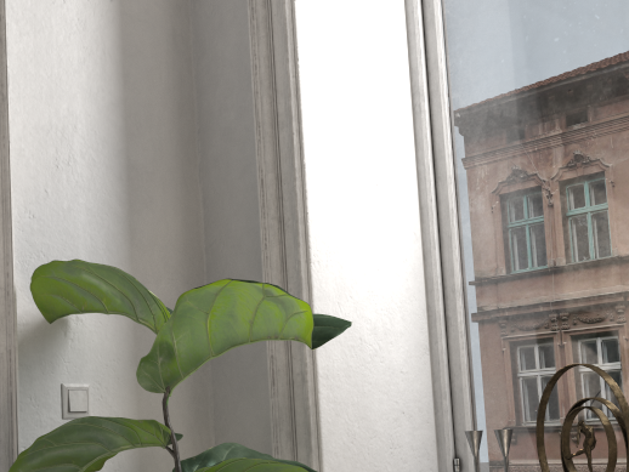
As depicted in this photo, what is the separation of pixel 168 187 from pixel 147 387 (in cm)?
74

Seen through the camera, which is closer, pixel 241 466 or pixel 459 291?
pixel 241 466

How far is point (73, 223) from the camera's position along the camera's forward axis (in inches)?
98.5

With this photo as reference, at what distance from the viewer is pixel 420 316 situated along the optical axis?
286 cm

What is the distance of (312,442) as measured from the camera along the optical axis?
2.48 m

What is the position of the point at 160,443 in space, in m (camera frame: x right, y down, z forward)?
(-0.31, 0.42, 2.14)

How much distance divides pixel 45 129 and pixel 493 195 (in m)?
1.15

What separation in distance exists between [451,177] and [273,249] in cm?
59

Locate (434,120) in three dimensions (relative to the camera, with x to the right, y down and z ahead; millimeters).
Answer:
(318, -307, 2973)

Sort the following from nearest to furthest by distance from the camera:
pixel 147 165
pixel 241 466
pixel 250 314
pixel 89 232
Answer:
1. pixel 250 314
2. pixel 241 466
3. pixel 89 232
4. pixel 147 165

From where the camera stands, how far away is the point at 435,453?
2809 mm

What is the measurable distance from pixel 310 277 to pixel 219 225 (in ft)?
1.14

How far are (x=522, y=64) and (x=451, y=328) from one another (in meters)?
0.70

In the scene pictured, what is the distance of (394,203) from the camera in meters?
2.85

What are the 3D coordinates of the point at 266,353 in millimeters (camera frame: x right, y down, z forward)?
(-117, 288, 2623)

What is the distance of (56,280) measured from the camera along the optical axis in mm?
2292

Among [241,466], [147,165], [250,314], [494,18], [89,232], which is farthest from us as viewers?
[494,18]

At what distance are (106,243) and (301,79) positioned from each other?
62 cm

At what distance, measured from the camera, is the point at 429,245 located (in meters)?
2.91

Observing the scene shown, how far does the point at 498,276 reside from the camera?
281cm

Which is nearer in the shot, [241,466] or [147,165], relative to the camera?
[241,466]

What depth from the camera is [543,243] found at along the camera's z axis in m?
2.74

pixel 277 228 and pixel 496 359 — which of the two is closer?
pixel 277 228
